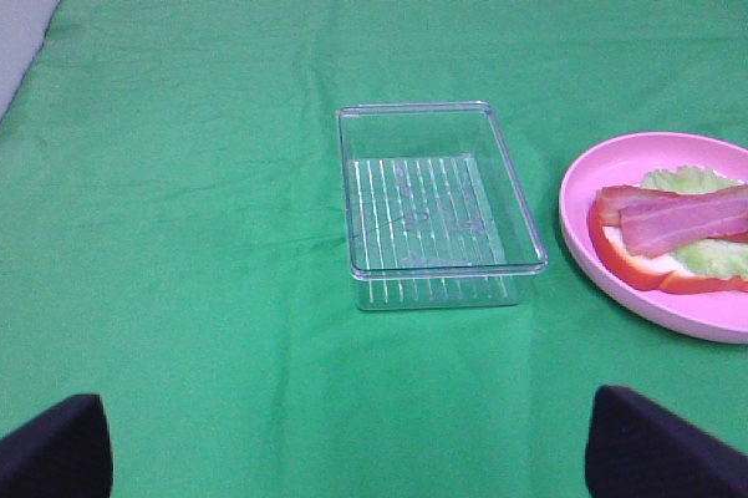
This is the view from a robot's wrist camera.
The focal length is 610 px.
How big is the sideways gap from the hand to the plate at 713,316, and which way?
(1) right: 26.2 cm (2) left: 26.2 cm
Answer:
(1)
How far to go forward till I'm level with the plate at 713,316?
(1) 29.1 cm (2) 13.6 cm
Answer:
(1)
